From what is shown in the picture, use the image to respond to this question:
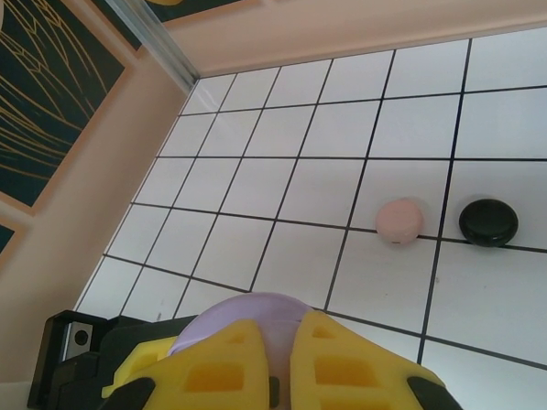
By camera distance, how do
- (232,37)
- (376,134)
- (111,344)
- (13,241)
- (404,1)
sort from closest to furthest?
(111,344), (376,134), (404,1), (13,241), (232,37)

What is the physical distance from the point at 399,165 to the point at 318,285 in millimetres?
175

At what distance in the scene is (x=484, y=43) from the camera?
1.548 feet

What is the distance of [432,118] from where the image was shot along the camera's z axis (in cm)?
45.0

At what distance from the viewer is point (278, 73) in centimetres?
64.1

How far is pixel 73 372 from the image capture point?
0.122 m

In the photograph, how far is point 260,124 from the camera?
1.944 feet

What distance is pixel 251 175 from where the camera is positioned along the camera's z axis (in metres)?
0.543

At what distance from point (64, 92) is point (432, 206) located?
59.5 cm

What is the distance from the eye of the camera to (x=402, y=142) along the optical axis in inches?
17.80

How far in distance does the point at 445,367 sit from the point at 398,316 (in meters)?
0.059

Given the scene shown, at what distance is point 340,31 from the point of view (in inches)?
23.07

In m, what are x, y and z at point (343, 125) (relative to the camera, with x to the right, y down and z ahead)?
(0.098, -0.111, 0.509)

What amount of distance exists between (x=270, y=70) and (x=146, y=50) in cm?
26.9

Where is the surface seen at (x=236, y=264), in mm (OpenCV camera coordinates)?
(-48, 77, 472)

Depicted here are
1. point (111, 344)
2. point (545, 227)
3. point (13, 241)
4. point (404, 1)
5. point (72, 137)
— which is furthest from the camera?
point (72, 137)

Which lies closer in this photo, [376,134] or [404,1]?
[376,134]

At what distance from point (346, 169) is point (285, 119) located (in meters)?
0.155

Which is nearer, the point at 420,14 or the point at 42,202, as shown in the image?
the point at 420,14

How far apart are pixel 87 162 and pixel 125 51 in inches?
8.99

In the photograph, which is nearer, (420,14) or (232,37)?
(420,14)

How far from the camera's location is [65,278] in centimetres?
61.3

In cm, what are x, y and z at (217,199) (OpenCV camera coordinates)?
(-8.5, -0.8, 54.8)
